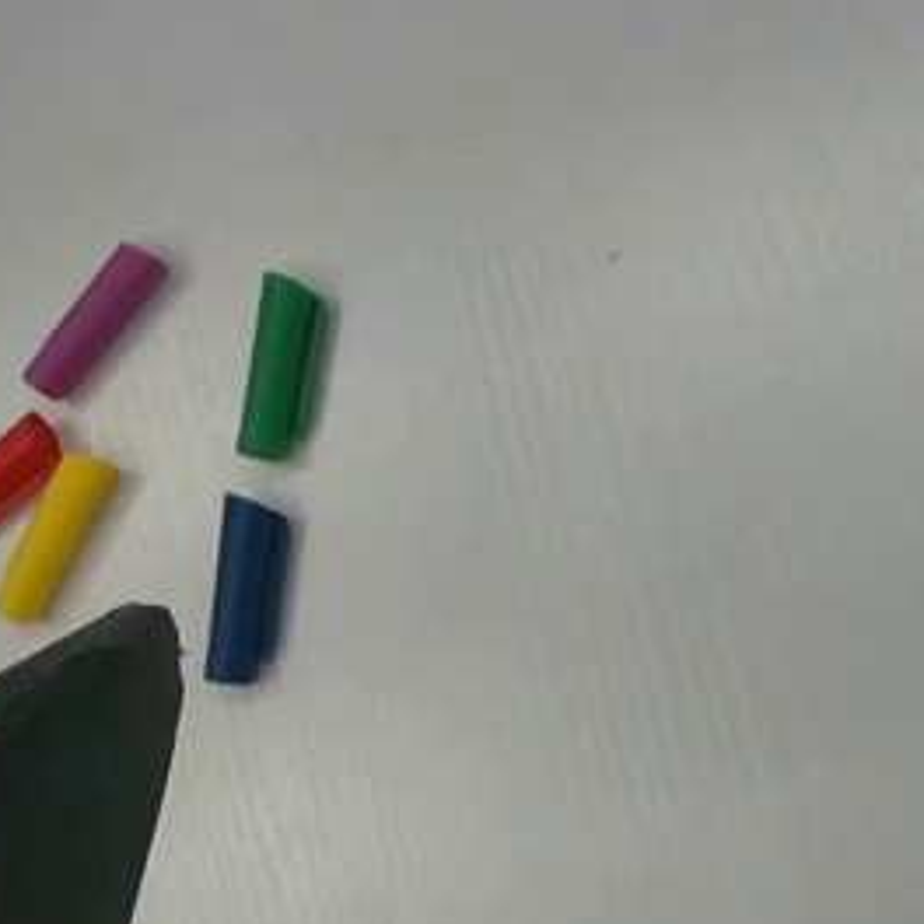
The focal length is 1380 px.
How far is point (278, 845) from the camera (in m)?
0.297
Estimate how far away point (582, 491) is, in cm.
29.4
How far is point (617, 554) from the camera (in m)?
0.290
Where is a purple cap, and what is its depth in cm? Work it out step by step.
Position in the image: (134, 274)
Opposite edges: (42, 390), (147, 254)
Apparent size = sqrt((147 - 42)^2 + (390 - 254)^2) = 172 px
Actual size ≈ 4.0 cm
Depth = focal length * actual size / apparent size = 1380 * 4.0 / 172 = 32.1 cm
